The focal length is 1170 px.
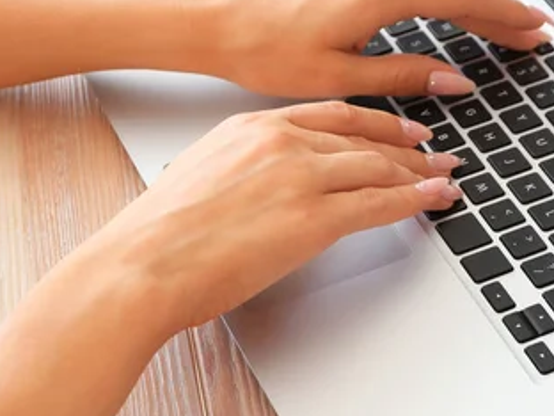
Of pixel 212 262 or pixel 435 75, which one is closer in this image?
pixel 212 262

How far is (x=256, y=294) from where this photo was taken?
0.72 m

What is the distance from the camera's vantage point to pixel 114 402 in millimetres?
655

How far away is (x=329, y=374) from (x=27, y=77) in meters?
0.32

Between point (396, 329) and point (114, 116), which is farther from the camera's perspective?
point (114, 116)

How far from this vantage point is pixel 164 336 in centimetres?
68

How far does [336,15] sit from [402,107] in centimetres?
8

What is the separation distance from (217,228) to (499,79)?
266 mm

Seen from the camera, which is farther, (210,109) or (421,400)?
(210,109)

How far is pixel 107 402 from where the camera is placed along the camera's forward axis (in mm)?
651

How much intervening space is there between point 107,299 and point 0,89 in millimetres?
260

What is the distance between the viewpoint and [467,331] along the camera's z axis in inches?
27.5

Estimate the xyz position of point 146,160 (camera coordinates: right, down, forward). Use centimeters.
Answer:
(-9, -3, 81)

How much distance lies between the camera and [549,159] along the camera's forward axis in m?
0.78

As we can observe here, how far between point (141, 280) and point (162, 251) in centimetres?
2

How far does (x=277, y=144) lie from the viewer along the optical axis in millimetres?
732

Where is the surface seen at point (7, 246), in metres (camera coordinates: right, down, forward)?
(-0.18, 0.02, 0.77)

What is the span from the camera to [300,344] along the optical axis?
0.70 m

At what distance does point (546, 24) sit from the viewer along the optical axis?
867 millimetres

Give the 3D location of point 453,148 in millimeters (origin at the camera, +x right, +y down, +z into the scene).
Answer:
(122, -41, 804)

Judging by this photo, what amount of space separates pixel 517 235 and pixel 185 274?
0.71 feet
